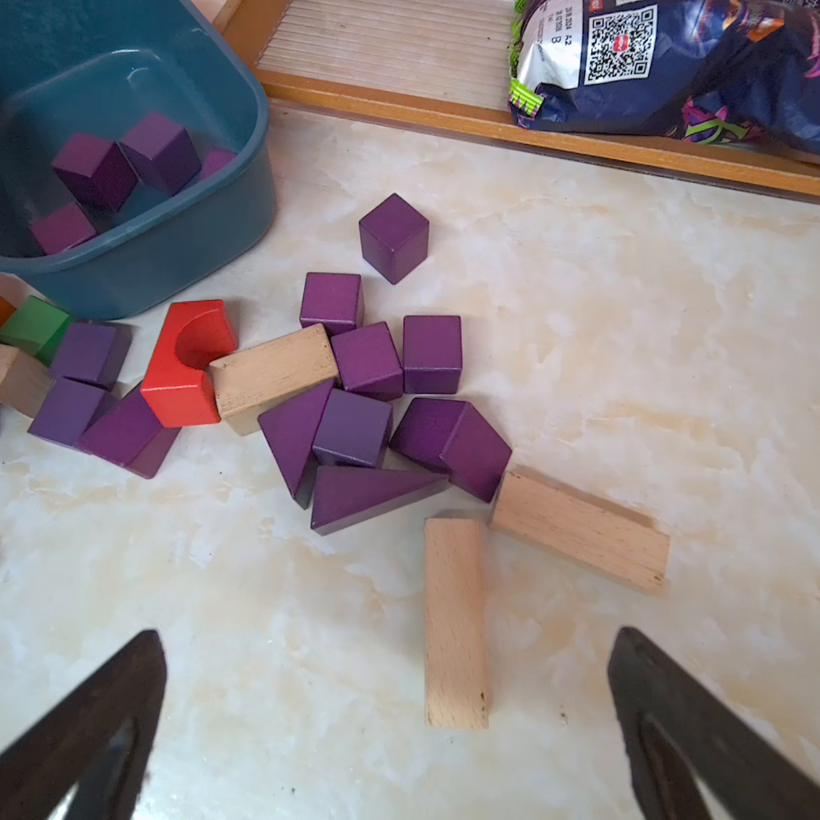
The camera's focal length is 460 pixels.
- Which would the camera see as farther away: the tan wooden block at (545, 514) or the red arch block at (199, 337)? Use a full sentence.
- Between the tan wooden block at (545, 514) and the red arch block at (199, 337), the more distant from the lens is the red arch block.
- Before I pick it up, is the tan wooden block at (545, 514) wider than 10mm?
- yes
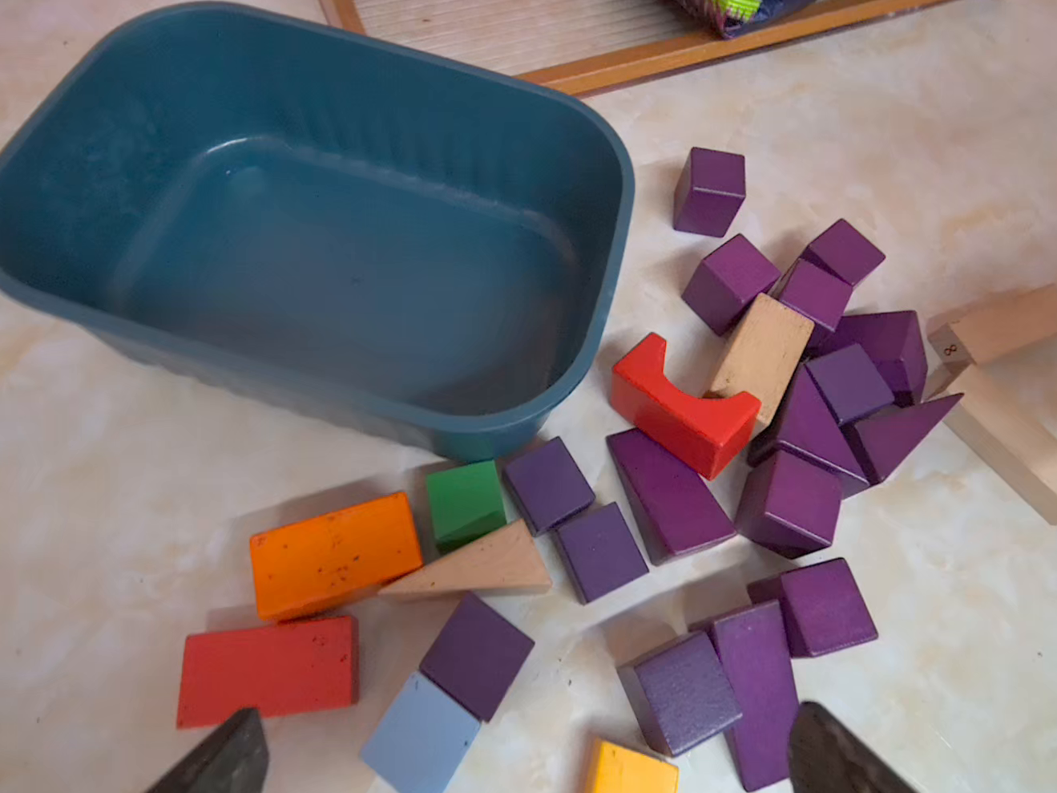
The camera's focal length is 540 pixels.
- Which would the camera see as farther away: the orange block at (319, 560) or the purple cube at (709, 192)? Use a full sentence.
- Between the orange block at (319, 560) and the purple cube at (709, 192), the more distant from the lens is the purple cube.
